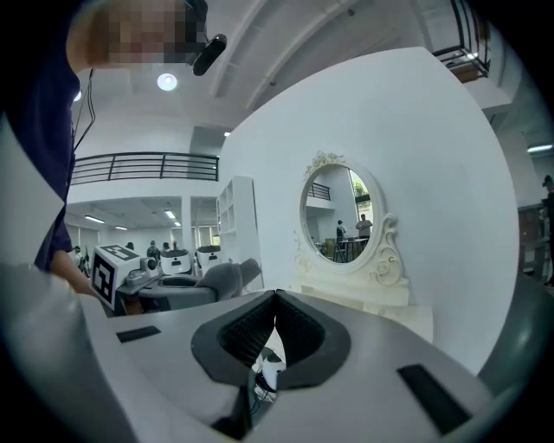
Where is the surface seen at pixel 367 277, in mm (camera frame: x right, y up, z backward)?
(435, -255, -531)

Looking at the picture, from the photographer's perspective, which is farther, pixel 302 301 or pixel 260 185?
pixel 260 185

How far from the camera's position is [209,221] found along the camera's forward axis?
3.992 m

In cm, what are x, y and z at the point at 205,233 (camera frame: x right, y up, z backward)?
(-234.9, -28.7, -399.0)

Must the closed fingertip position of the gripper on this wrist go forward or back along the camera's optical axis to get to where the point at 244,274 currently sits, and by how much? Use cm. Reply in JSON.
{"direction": "forward", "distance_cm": 6.5}

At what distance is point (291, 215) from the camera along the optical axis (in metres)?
1.015

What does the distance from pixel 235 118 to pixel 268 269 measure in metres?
5.203

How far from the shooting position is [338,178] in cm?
68.0

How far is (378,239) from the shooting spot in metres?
0.495

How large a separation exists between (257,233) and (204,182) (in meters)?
2.638

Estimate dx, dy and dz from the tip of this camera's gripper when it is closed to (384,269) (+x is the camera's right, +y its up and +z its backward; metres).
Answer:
(0.486, -0.147, -0.361)

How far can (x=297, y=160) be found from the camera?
910 millimetres

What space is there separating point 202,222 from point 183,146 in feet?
7.948

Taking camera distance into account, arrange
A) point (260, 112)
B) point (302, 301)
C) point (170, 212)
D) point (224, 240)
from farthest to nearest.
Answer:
point (170, 212) → point (224, 240) → point (260, 112) → point (302, 301)

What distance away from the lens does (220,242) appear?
214.6 centimetres

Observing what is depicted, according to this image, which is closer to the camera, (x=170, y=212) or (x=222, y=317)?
(x=222, y=317)

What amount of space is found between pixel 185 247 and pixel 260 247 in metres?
2.294

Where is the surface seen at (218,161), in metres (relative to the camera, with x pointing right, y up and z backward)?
(-1.765, 1.912, -3.539)

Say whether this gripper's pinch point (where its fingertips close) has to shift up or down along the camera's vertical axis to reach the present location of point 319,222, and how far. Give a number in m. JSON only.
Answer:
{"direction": "up", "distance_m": 0.063}

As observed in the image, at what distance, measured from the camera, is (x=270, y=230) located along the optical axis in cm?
128.0

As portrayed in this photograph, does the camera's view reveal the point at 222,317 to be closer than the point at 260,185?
Yes

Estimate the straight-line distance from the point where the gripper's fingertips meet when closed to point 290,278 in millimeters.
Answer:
1026

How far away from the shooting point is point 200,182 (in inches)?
121.22

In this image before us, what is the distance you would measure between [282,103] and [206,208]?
3.656 meters

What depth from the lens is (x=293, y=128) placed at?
917 millimetres

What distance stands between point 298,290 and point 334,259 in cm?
29.9

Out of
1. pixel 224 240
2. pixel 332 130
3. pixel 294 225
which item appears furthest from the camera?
pixel 224 240
